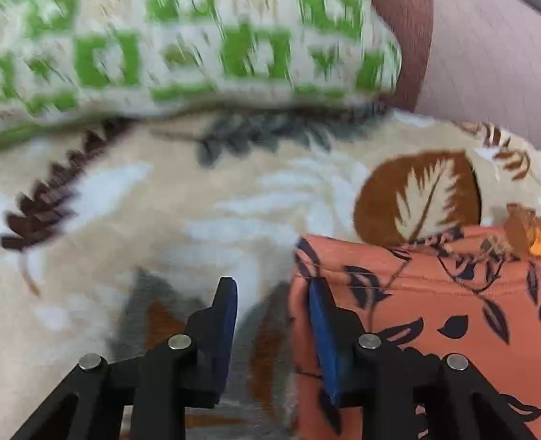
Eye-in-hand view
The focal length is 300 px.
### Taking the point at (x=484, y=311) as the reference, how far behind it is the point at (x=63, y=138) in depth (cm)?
7.8

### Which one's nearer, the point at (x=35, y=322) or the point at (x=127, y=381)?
point at (x=127, y=381)

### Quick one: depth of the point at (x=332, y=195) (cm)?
20.8

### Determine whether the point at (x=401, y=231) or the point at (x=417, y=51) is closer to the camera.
point at (x=401, y=231)

